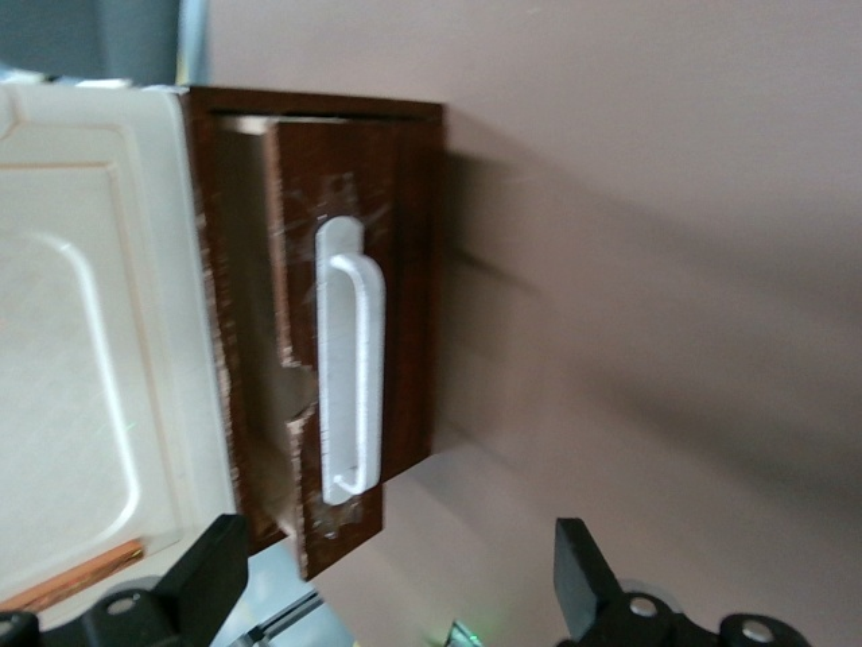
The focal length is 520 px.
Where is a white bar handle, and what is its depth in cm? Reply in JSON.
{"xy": [348, 379], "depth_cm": 35.2}
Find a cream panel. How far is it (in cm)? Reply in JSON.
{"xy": [81, 324], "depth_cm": 30.9}
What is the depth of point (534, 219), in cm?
38.5
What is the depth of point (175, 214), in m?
0.318
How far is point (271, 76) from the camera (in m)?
0.583
